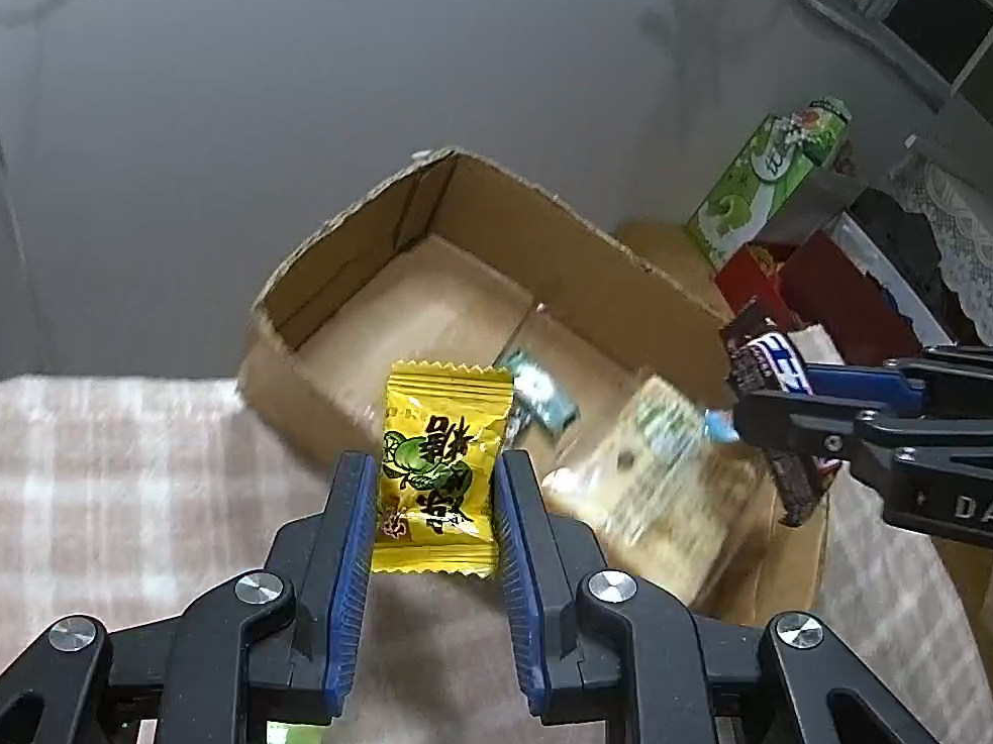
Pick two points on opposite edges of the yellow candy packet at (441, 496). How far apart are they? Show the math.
Physical size ~ 4.3 cm
Edge pixels: (436, 572), (450, 362)
Size in pixels = sqrt((450 - 436)**2 + (572 - 362)**2) = 210 px
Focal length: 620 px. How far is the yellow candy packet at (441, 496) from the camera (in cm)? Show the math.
Distance from the camera = focal length * physical size / size in pixels = 620 * 4.3 / 210 = 12.7 cm
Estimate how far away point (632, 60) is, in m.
0.658
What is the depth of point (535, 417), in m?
0.298
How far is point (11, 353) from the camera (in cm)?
74.0
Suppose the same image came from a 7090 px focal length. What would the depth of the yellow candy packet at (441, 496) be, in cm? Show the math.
Distance from the camera = focal length * physical size / size in pixels = 7090 * 4.3 / 210 = 145.2 cm
